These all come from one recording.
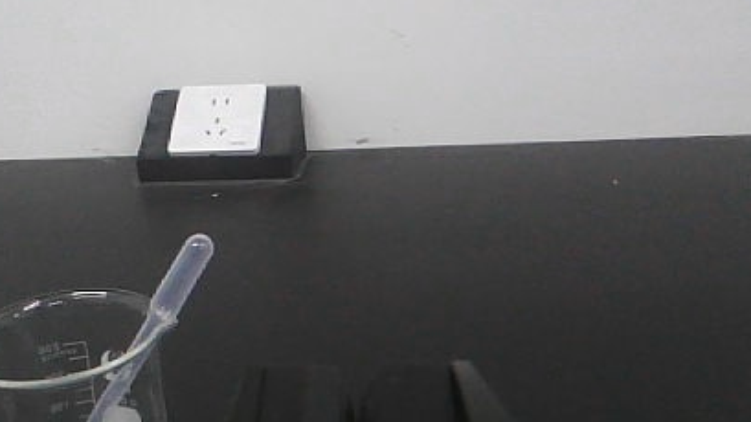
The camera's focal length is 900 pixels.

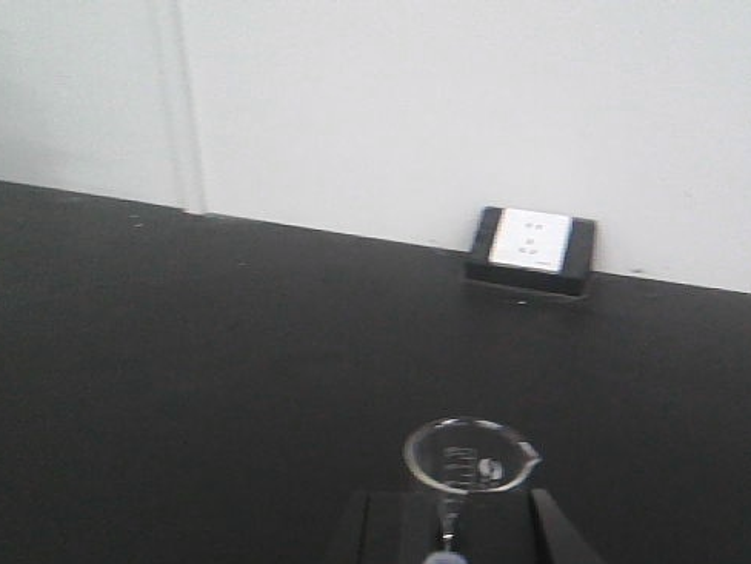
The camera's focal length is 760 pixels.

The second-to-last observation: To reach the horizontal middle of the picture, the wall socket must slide right.
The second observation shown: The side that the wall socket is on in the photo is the right.
